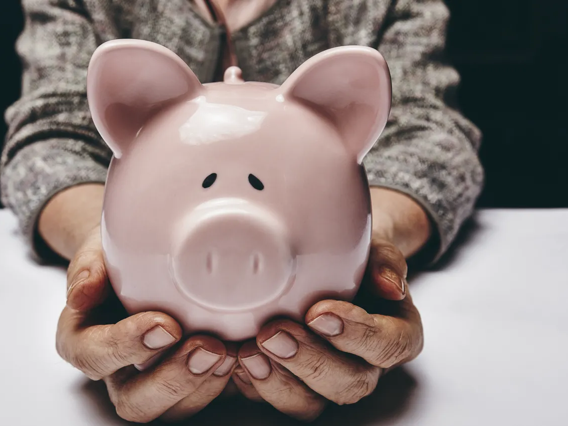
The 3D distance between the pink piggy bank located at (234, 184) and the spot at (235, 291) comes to 5.5cm.
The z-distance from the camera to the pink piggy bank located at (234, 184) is 45.9cm.
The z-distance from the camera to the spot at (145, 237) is 47.0cm.
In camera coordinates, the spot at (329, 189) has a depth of 46.8cm.
